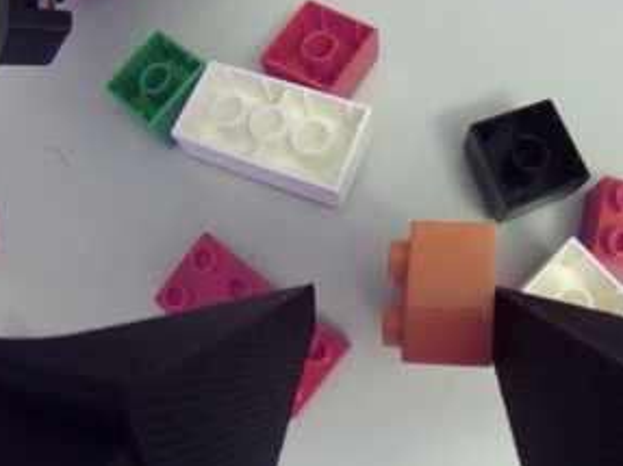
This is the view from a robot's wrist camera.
Query: Identify the one closer to the camera: the black brick near (524, 157) or the orange brick near (443, 291).
Result: The orange brick.
Query: Give me the range from the camera to the surface at (354, 215). In centimetres, please.
Result: Roughly 17.3 cm.
Query: What's the camera's distance to the surface at (90, 24) in centimetres?
Result: Roughly 21.7 cm.
Query: The surface at (550, 402) is how far from the camera in centimetres?
Result: Roughly 8.7 cm.
Query: From the viewpoint of this shot, is the surface at (569, 107) under 10 cm away? True or false?
Result: False.
